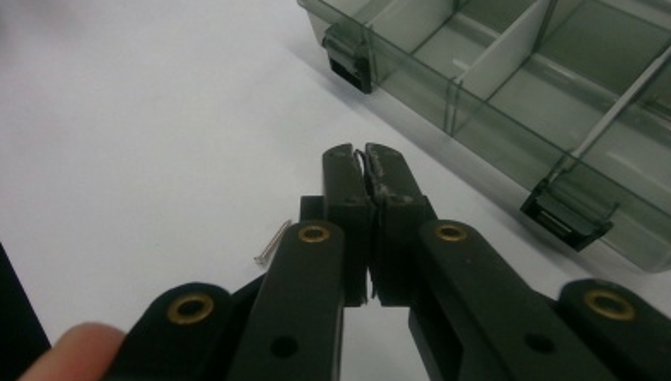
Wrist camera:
So which is further, point 402,366 or point 520,57? point 520,57
So which is further, point 323,120 or point 386,205? point 323,120
So which is further, point 601,26 or point 78,313? point 78,313
